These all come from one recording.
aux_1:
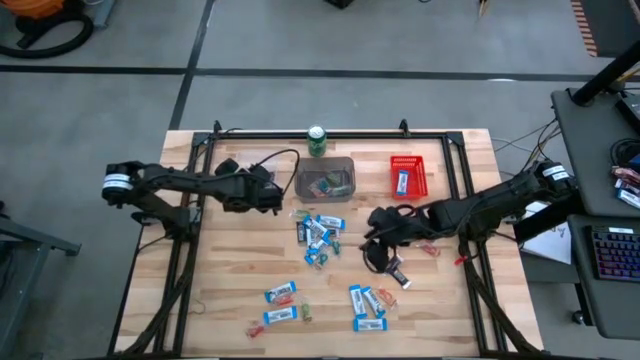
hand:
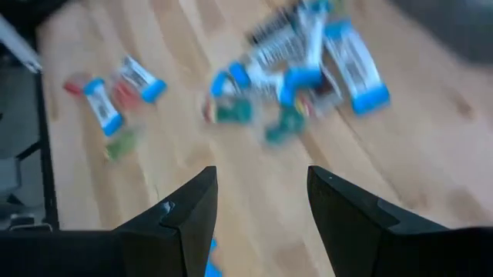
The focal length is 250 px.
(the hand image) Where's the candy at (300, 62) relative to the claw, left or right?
right
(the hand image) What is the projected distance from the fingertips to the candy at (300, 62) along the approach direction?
16.1 cm
